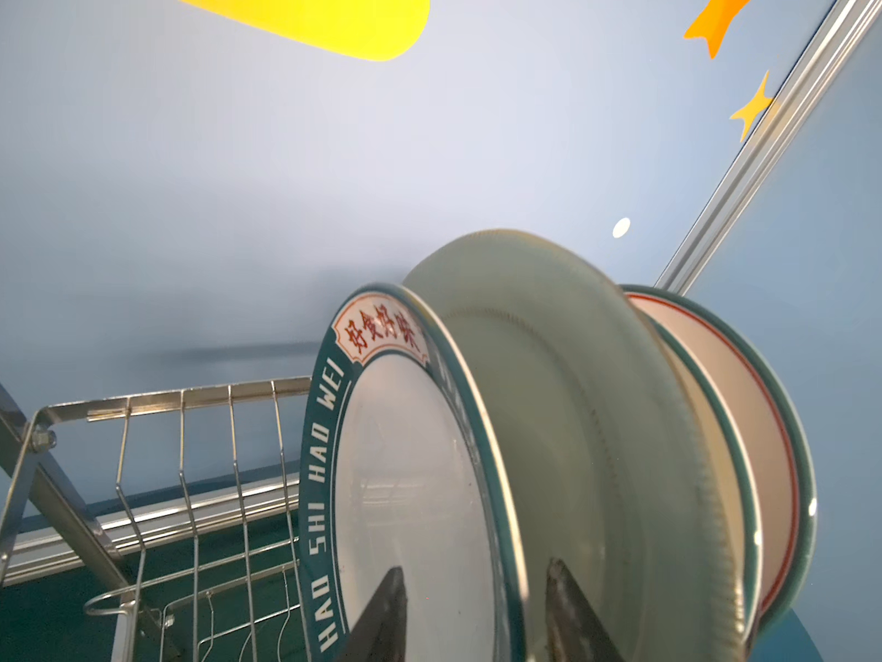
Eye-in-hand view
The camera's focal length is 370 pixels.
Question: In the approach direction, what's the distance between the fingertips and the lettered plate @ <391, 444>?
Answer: About 0.065 metres.

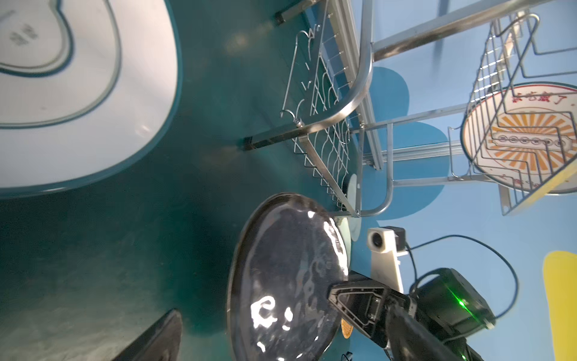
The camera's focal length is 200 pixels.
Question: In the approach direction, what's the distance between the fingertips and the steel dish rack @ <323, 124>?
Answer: About 0.152 metres.

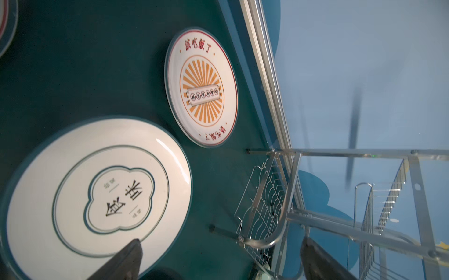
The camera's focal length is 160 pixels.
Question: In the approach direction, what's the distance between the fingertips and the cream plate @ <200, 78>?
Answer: About 0.263 metres.

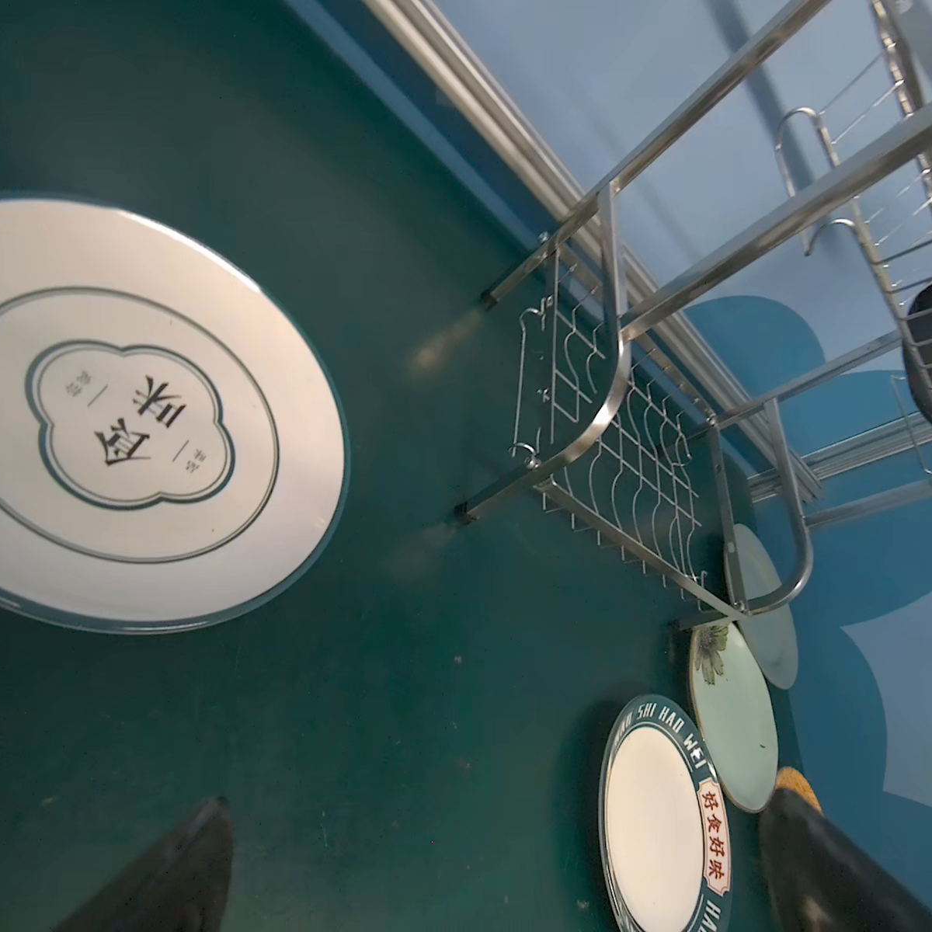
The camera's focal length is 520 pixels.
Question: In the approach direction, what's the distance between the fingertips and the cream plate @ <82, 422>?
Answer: About 0.159 metres.

